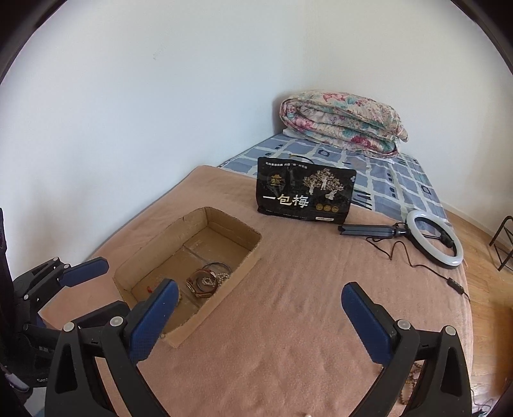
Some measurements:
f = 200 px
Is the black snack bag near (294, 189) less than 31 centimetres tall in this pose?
Yes.

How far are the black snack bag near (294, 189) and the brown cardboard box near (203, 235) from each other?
A string stretched from the black snack bag near (294, 189) to the brown cardboard box near (203, 235) would measure 24 centimetres.

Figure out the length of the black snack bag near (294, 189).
The overall length of the black snack bag near (294, 189) works out to 24 centimetres.

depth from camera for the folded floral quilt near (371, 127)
The camera depth at the folded floral quilt near (371, 127) is 85 centimetres.

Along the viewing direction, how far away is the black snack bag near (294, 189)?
The camera sees the black snack bag near (294, 189) at a depth of 47 centimetres.

